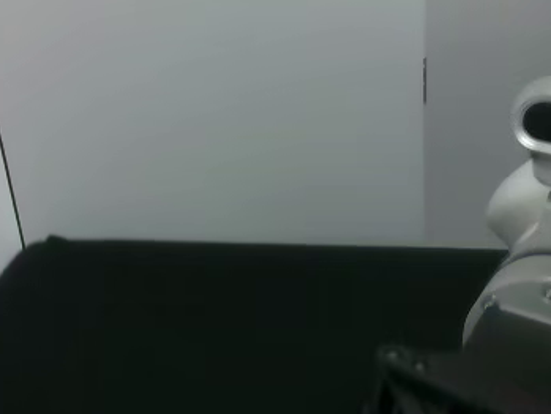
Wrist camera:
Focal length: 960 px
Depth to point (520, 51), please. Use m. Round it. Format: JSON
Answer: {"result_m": 0.81}
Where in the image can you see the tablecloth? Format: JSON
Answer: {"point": [174, 378]}
